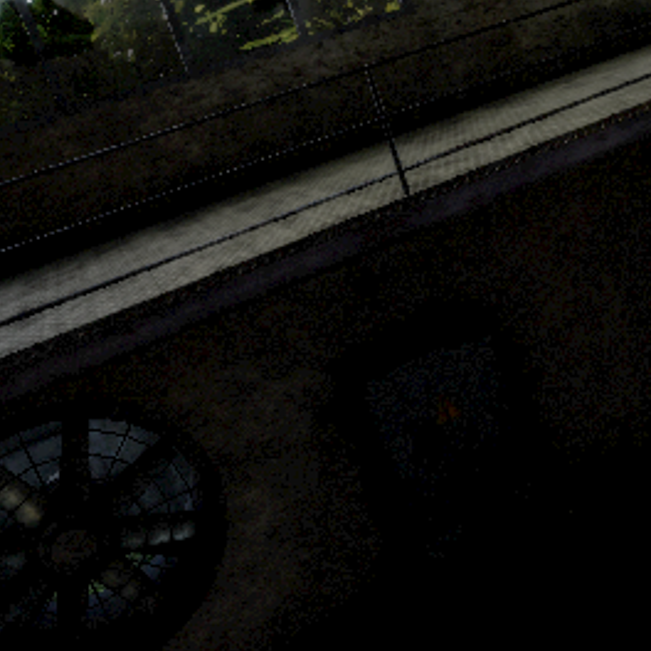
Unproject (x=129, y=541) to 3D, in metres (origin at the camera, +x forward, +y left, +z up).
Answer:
(6.51, 1.43, -1.60)

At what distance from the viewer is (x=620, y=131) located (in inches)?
170

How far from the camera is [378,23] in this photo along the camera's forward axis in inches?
244

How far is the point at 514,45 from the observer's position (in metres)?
6.57

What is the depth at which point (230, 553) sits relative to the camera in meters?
6.77

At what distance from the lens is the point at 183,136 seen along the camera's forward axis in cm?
595

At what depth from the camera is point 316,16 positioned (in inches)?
421

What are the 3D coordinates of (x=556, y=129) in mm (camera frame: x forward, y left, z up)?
(4297, -1330, 1131)

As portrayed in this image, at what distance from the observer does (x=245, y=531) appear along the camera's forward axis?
6.76 meters

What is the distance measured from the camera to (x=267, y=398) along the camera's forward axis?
21.6ft

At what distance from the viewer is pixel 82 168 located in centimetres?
581

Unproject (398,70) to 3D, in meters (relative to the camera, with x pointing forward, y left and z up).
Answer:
(6.32, -0.62, 2.12)
